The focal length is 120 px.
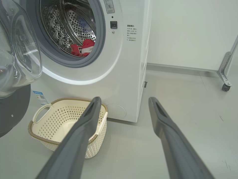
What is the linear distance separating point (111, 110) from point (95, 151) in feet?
0.61

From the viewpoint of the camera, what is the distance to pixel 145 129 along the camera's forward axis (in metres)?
0.59

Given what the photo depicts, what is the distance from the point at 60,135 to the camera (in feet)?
1.85

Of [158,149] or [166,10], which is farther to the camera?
[166,10]

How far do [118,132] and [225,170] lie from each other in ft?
1.43

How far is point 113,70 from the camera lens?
0.44 metres

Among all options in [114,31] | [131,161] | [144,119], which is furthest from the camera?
[144,119]

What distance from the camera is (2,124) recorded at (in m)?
0.28

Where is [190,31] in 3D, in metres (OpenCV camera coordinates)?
(0.473, -0.382, 0.795)

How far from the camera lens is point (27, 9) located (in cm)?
39.8

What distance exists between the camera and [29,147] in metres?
0.52

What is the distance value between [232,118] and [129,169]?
2.016ft

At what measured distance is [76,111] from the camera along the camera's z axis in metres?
0.60

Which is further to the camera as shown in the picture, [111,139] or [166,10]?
[166,10]

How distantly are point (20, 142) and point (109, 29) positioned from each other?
621mm

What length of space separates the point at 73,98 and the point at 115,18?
15.50 inches

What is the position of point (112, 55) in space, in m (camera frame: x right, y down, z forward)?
(-0.021, -0.117, 0.420)

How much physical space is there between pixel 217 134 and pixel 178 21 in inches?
27.14

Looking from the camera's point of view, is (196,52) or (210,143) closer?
(210,143)

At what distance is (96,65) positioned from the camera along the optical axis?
46.4 centimetres

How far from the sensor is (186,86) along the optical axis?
869 mm

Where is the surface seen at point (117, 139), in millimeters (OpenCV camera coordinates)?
(-8, 222, 546)

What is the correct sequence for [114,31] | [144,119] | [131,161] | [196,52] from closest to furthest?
[114,31], [131,161], [144,119], [196,52]
